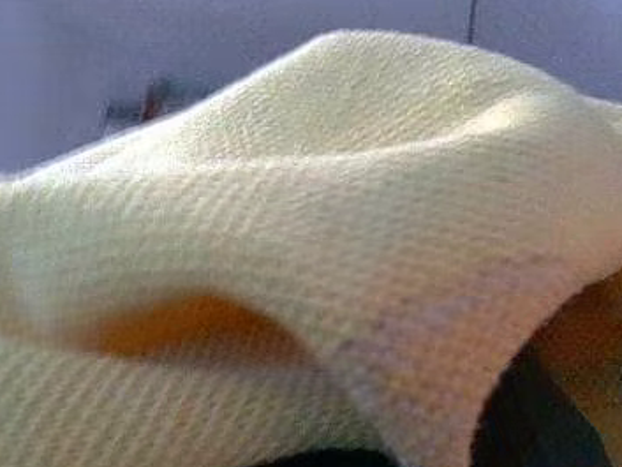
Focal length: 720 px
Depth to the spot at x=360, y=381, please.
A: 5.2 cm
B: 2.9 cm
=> A
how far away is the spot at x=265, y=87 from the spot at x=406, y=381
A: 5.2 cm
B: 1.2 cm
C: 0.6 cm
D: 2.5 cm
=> A
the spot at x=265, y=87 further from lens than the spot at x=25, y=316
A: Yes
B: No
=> A
